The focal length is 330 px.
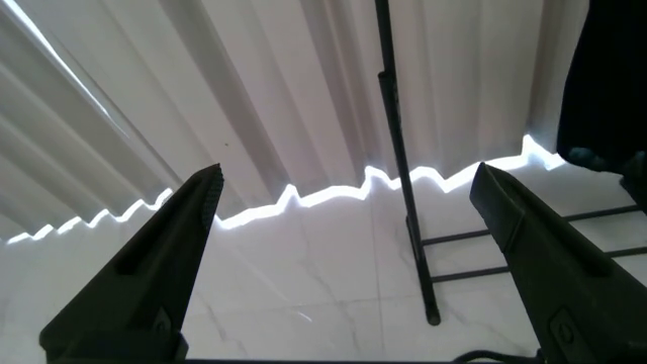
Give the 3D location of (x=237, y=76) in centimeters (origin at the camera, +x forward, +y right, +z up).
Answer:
(103.3, -26.5, 33.8)

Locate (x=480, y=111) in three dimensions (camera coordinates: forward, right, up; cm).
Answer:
(114.0, 56.1, 25.0)

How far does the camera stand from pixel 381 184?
134.3 centimetres

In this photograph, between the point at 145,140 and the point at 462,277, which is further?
the point at 145,140

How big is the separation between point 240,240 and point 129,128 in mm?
611

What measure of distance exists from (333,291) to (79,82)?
1123mm

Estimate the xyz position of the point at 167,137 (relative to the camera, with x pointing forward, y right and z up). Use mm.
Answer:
(1176, -554, 166)

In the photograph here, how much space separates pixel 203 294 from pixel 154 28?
92.5 centimetres

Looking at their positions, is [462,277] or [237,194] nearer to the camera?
[462,277]

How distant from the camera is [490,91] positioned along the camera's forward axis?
3.558ft

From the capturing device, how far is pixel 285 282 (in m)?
1.19

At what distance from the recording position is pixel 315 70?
101.4cm

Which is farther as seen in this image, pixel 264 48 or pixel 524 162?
pixel 524 162

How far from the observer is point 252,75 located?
1.02 meters

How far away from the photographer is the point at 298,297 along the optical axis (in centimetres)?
113.4

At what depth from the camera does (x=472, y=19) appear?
0.93 metres

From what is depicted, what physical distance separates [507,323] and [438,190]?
1.654 ft

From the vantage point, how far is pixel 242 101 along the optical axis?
43.10 inches

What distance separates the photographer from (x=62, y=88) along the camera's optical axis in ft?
3.89

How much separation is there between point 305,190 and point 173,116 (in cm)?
57.8

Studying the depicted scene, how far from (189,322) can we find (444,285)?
0.90m
